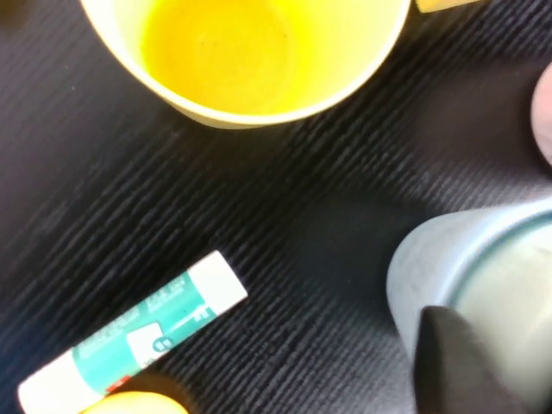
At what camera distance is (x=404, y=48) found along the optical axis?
0.23 metres

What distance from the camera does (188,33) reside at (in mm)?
210

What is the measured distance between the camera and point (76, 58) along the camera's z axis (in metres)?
0.21

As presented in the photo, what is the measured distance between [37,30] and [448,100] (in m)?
0.17

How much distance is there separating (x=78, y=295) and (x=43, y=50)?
0.10m

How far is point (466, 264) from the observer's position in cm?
14.1

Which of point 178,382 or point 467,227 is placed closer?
point 467,227

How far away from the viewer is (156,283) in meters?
0.21

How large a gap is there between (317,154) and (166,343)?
0.10 m

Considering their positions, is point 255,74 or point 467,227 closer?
point 467,227

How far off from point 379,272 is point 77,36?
15.5 cm

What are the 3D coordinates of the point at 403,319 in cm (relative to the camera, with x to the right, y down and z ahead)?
(4.3, 3.7, 18.1)

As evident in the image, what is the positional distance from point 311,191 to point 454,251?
0.257ft

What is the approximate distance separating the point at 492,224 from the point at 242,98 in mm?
111

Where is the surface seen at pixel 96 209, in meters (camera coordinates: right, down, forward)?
(-0.071, -0.001, 0.205)

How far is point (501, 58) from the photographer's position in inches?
9.10

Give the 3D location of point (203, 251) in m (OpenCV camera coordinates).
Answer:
(-0.030, 0.016, 0.209)

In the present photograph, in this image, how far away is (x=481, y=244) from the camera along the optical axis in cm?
13.9

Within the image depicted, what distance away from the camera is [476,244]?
14.1 cm

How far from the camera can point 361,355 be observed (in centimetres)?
21.5
